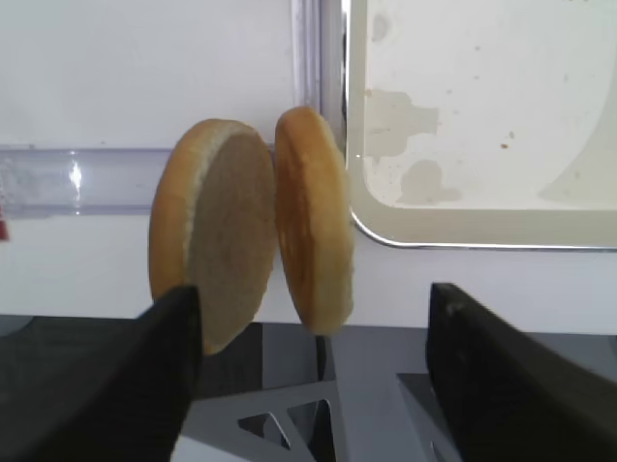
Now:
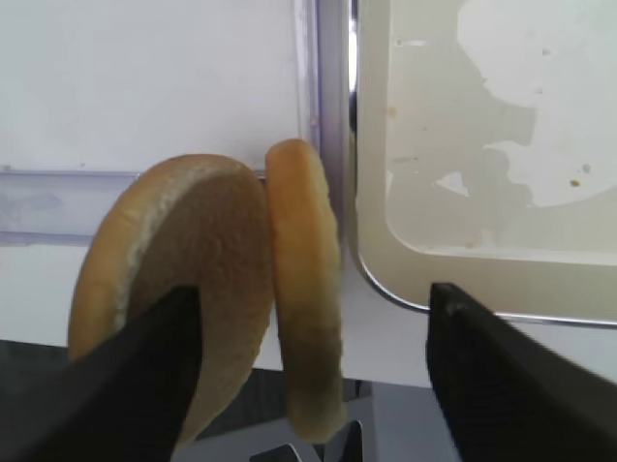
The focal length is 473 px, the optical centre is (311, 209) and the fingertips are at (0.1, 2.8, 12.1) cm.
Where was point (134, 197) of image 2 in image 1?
[192, 139]
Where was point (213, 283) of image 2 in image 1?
[237, 223]
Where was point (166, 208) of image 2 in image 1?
[215, 149]
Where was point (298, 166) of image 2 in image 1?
[313, 121]
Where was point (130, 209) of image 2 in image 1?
[190, 147]
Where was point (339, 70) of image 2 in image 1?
[326, 63]
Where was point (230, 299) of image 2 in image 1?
[246, 239]
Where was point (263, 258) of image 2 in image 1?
[268, 213]
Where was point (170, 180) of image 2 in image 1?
[215, 130]
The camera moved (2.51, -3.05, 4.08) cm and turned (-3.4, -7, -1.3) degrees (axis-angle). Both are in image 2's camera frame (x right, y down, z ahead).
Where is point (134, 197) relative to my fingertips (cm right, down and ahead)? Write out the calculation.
In image 1: (192, 139)
Lens distortion: small
Corrected for the turn = (192, 139) rotated by (3.4, 7, 1.3) degrees = (253, 110)
Parallax in x = 253 - 134 = 119 px
Pixels from centre = 253 - 311 = -58 px
Depth = (focal length × move right - pixels from centre × move ahead) / parallax = (473 × 2.51 - (-58) × 4.08) / 119 = (1187.23 - (-236.64)) / 119 = 1423.87 / 119 = 12.0 cm
Right of the camera = (x - centre x) × depth / focal length = (134 - 311) × 12.0 / 473 = -4.5 cm
Down from the camera = (y - centre y) × depth / focal length = (197 - 209) × 12.0 / 473 = -0.3 cm
Offset = (right, down, depth) - fingertips = (-4.5, -0.3, 12.0) - (0.1, 2.8, 12.1) = (-4.6, -3.1, -0.1) cm
Would closing now pinch that exact spot? no
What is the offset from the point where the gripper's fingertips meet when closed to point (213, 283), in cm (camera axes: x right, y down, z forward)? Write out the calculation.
In image 1: (237, 223)
Lens distortion: small
Corrected for the turn = (237, 223) rotated by (3.4, 7, 1.3) degrees = (295, 194)
Parallax in y = 194 - 283 = -89 px
Pixels from centre = 194 - 209 = -15 px
Depth = (focal length × move down - pixels from centre × move ahead) / parallax = (473 × (-3.05) - (-15) × 4.08) / (-89) = (-1442.65 - (-61.2)) / (-89) = -1381.45 / (-89) = 15.5 cm
Right of the camera = (x - centre x) × depth / focal length = (213 - 311) × 15.5 / 473 = -3.2 cm
Down from the camera = (y - centre y) × depth / focal length = (283 - 209) × 15.5 / 473 = 2.4 cm
Offset = (right, down, depth) - fingertips = (-3.2, 2.4, 15.5) - (0.1, 2.8, 12.1) = (-3.3, -0.4, 3.4) cm
Would closing now pinch that exact spot? no
